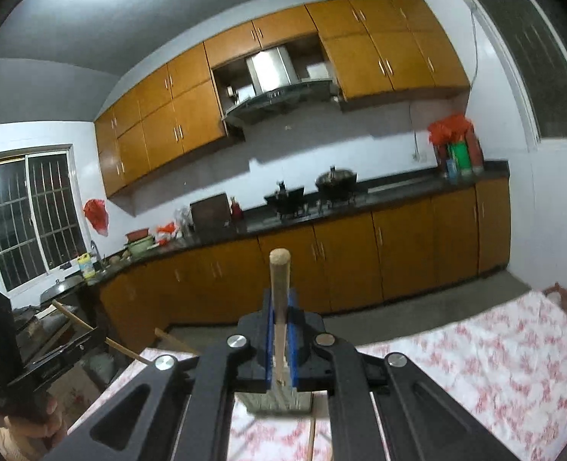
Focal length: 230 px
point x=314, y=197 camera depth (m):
1.98
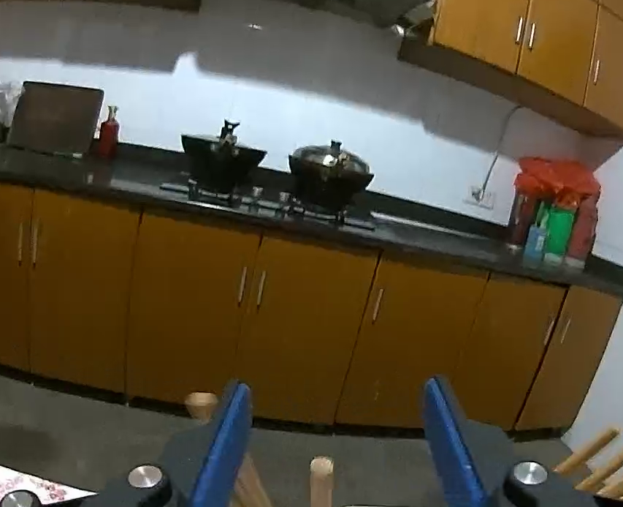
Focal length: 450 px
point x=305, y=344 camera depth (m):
1.48
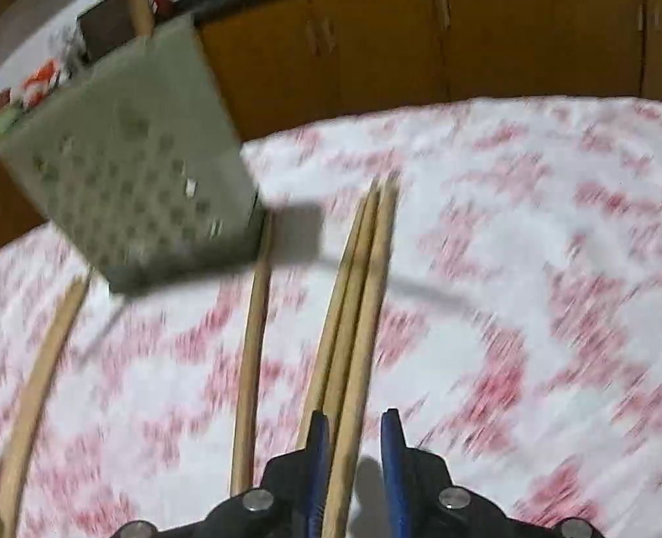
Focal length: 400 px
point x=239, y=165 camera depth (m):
0.23
